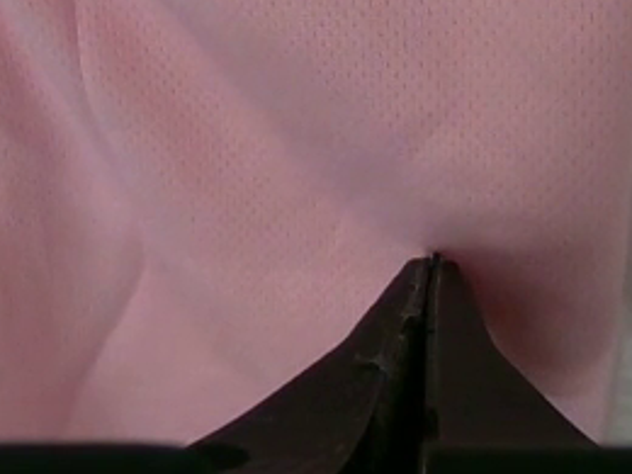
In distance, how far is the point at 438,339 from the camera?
0.11 meters

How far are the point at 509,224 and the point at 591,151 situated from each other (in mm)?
17

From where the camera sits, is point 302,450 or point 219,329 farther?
point 219,329

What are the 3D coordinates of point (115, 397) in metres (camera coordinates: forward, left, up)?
(0.209, 0.040, -0.033)

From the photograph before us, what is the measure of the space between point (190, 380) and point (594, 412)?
80 mm

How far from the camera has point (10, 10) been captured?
165 millimetres

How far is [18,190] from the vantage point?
0.19 m

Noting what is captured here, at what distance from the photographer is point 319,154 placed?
147 millimetres

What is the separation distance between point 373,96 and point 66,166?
71 mm

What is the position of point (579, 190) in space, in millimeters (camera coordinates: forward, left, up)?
(128, -36, 6)

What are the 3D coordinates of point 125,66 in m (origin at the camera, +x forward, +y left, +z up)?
(0.158, 0.030, 0.028)

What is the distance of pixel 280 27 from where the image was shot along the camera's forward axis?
0.444ft

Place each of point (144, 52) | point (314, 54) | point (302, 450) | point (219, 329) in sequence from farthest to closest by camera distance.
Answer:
point (219, 329) > point (144, 52) > point (314, 54) > point (302, 450)

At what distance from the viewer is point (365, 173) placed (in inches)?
5.64

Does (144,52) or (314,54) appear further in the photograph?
(144,52)

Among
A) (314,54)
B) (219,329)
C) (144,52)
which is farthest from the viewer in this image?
(219,329)

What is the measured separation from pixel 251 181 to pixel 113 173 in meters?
0.03

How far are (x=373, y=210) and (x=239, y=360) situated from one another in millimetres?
47

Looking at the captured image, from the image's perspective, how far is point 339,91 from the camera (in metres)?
0.14

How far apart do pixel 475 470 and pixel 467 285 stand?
0.10 m

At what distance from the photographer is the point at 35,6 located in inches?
6.36

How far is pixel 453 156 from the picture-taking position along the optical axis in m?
0.13
